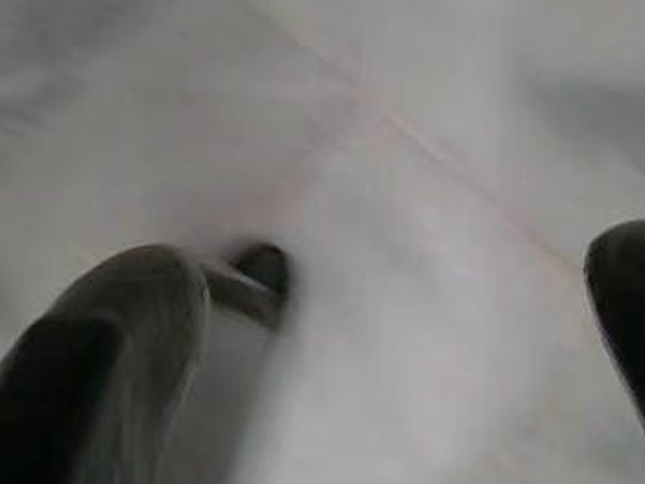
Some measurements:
Prompt: I'd like the distance from the camera to the surface at x=333, y=481.
(A) 1690 mm
(B) 1060 mm
(C) 665 mm
(D) 2695 mm
Response: C

Prompt: Give an estimate of the distance between the surface at x=287, y=172 and the surface at x=67, y=24.
(A) 221 mm
(B) 383 mm
Response: A

Prompt: The surface at x=431, y=74 — depth?
(A) 627 mm
(B) 183 mm
(C) 276 mm
(D) 416 mm
Response: A

Prompt: does the surface at x=67, y=24 sit further than 1000 mm away from the lens
(A) Yes
(B) No
Response: B

Prompt: Give me the range from the camera to the surface at x=320, y=122.
(A) 1156 mm
(B) 633 mm
(C) 2114 mm
Response: B

Prompt: Please compute the straight-line distance between the surface at x=547, y=427 and the surface at x=339, y=161.
(A) 290 mm
(B) 629 mm
Response: A

